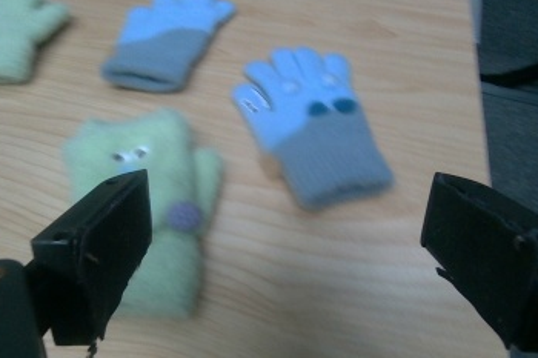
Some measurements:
Of the green mitten at x=111, y=148 and the face mitten at x=300, y=108, the more remote from the camera is the face mitten.
The face mitten at x=300, y=108 is approximately 3 inches in width.
Between the green mitten at x=111, y=148 and the face mitten at x=300, y=108, the distance is 4 inches.
